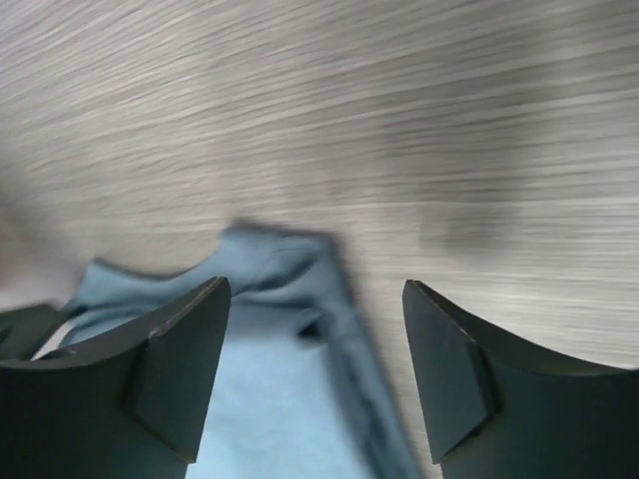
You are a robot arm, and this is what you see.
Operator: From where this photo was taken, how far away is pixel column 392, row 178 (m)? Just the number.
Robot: 0.159
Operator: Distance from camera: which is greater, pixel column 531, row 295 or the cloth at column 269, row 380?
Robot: cloth at column 269, row 380
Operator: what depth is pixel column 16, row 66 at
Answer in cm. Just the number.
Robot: 23.9
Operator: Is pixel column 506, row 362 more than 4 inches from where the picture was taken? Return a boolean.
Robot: false
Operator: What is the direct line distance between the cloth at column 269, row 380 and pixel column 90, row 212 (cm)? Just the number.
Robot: 17.3
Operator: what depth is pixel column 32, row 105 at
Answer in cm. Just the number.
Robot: 25.0
